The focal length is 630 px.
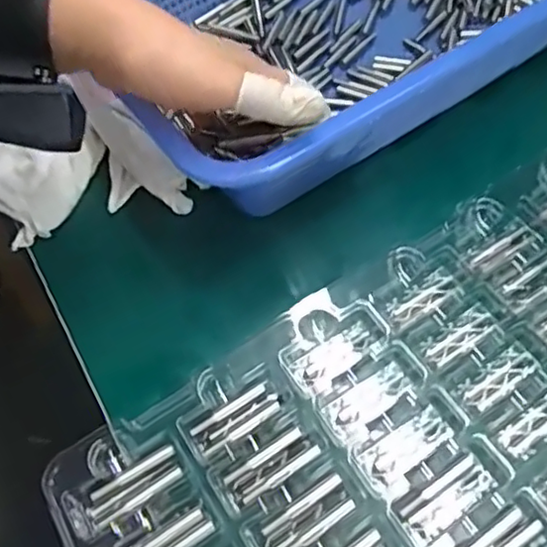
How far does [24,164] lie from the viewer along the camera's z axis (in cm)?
44.2

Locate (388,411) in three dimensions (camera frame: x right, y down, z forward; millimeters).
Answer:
(60, 71, 323)

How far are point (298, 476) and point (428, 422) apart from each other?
0.232ft

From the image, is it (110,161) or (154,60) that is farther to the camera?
(110,161)

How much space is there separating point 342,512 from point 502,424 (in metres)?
0.092

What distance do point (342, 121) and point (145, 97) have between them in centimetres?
10.2

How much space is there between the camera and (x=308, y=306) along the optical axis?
0.342 metres

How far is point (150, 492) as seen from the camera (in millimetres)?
309

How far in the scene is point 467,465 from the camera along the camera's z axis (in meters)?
0.298

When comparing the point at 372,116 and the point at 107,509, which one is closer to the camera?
the point at 107,509

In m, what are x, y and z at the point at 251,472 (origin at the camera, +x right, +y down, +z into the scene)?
(-0.010, 0.096, 0.311)

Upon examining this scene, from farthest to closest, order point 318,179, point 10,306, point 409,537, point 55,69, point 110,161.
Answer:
point 10,306
point 110,161
point 318,179
point 55,69
point 409,537

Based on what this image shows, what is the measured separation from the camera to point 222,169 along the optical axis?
325 millimetres

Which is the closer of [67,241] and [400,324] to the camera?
[400,324]

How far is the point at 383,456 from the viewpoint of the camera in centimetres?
31.2

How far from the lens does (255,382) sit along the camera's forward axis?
330 millimetres

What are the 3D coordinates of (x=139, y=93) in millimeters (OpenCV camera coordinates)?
(-67, -91, 319)

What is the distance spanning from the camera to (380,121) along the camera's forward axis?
0.364 metres

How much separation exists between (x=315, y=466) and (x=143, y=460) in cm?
8.4

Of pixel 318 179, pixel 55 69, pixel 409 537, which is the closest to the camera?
pixel 409 537

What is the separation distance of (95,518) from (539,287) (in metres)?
0.263

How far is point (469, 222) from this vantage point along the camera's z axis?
37.0 centimetres

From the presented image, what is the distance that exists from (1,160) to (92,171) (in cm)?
6.5
